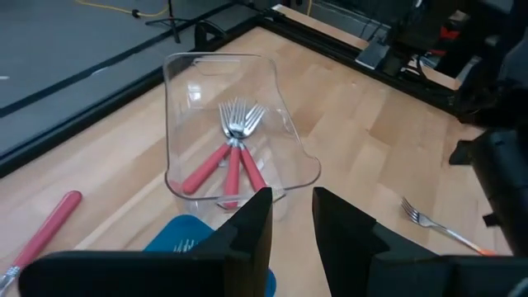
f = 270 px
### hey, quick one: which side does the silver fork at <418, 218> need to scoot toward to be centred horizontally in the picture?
Left

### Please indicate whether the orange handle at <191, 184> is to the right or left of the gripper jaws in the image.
Left

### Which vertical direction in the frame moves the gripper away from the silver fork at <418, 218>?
Up

